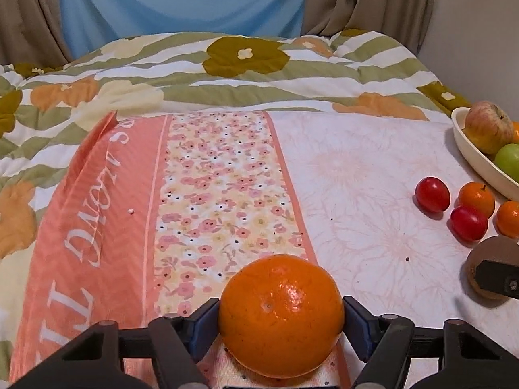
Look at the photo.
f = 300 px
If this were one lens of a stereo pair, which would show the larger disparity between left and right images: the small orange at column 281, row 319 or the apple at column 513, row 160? The small orange
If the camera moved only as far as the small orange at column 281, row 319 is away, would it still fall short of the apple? Yes
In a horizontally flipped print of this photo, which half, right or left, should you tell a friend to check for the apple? Left
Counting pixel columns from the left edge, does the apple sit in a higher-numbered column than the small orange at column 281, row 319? Yes
